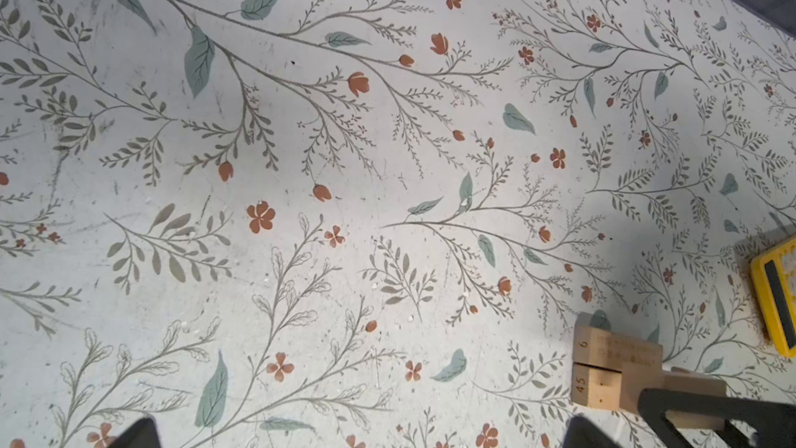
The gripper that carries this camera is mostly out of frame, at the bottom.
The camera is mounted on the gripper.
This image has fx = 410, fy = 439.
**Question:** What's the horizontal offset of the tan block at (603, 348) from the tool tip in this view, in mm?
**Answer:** 178 mm to the right

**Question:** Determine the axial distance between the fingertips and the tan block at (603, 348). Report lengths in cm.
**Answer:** about 15.7 cm

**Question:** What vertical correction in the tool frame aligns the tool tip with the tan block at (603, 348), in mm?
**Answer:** 128 mm down

